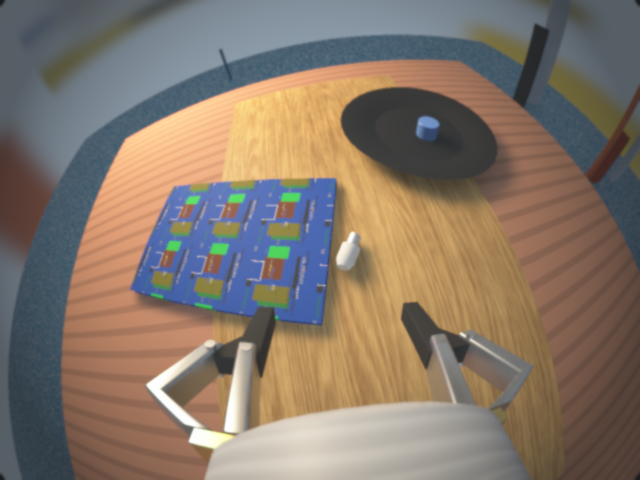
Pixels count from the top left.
Given 15 inches, is the book at (243, 247) nearer the camera than that?
A: Yes
B: No
A
If you measured from the camera, would the plug at (349, 252) or the cylinder at (427, 128) be closer?
A: the cylinder
B: the plug
B
How far do you reckon the plug at (349, 252) is from the cylinder at (427, 128)?
A: 13.1 inches
B: 5.0 inches
C: 3.1 inches
D: 8.1 inches
D
